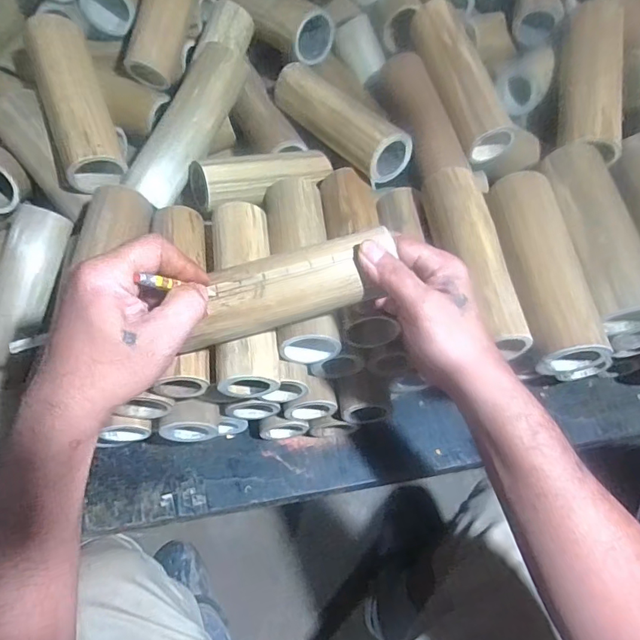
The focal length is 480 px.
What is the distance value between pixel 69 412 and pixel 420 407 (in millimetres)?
409

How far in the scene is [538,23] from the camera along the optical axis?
55.1cm

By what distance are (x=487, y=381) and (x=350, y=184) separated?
0.250 meters

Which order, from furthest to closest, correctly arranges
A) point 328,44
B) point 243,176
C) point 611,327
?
point 328,44
point 243,176
point 611,327

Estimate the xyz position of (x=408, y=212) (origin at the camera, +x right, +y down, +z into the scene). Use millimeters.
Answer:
(86, -104, 472)

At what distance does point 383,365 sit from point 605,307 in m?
0.195

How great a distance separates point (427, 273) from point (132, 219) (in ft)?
0.920

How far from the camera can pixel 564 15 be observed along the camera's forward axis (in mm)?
535

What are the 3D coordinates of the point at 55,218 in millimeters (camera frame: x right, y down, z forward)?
(-260, -99, 474)

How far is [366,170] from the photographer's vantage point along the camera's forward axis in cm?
47.6

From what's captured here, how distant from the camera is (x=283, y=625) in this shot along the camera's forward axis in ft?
2.906

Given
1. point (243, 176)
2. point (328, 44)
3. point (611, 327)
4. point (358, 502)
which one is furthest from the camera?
point (358, 502)

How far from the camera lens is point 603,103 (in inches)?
18.37

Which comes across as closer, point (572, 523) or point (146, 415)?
point (572, 523)

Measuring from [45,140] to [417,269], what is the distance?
16.17 inches

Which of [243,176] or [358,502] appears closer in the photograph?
[243,176]

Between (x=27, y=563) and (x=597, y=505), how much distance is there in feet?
1.124

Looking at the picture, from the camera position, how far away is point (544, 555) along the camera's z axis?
1.047 ft

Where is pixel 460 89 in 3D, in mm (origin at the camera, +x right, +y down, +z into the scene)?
(142, -232, 500)

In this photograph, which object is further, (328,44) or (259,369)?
(328,44)

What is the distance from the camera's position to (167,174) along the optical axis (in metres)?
0.491

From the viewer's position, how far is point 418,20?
534mm

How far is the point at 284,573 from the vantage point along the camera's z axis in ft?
3.035
